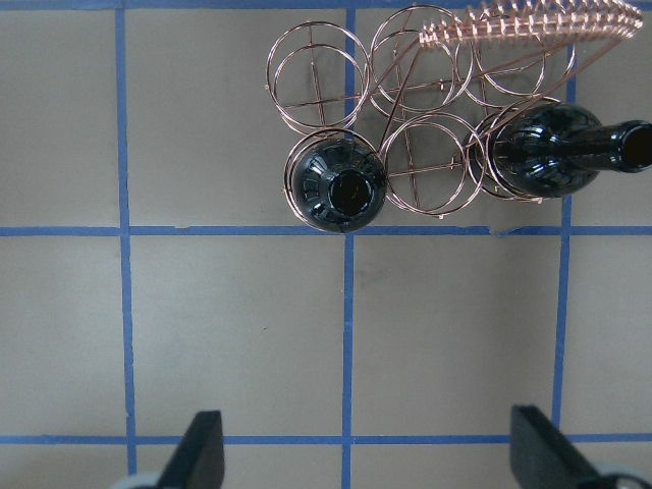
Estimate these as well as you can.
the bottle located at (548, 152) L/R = right
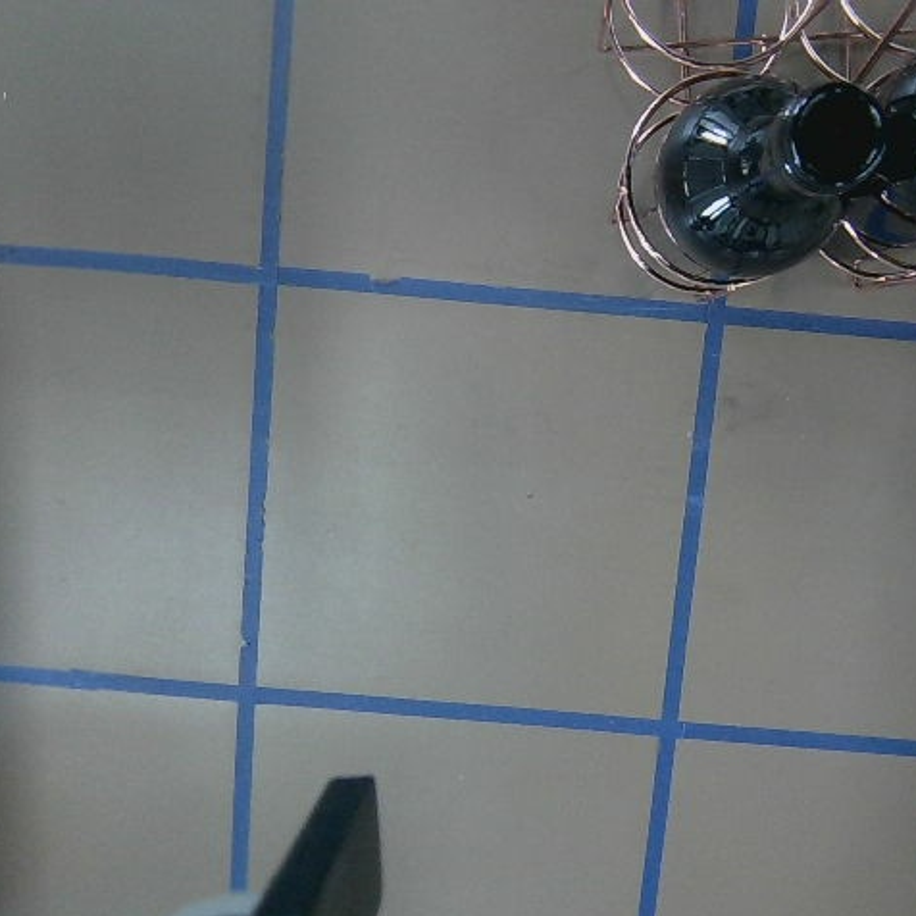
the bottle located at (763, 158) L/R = right
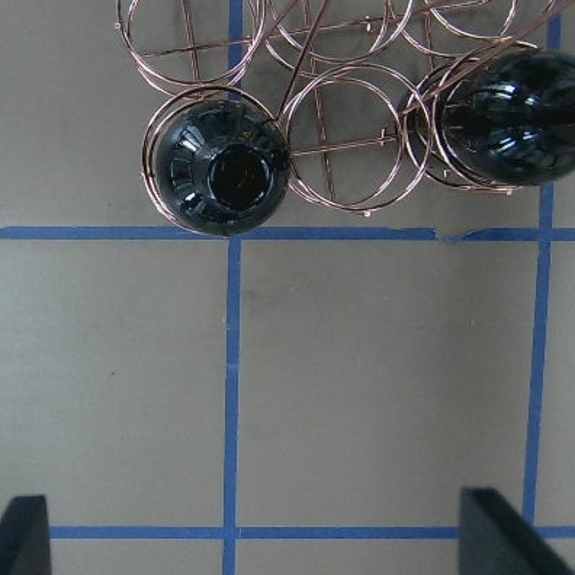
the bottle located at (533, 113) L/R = right
